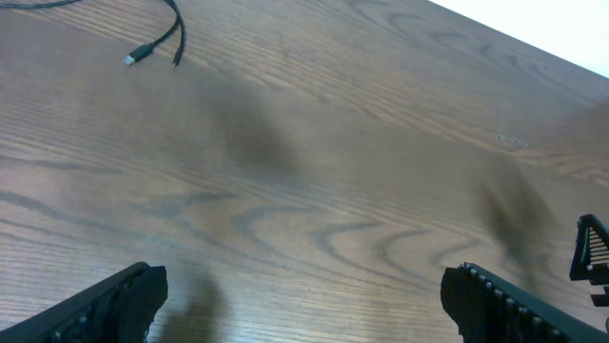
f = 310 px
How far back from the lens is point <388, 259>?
17.8 in.
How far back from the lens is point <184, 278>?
14.2 in.
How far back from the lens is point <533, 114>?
26.9 in.
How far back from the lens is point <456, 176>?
21.6 in.
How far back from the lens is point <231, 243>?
15.3 in.
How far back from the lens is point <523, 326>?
2.5 in.
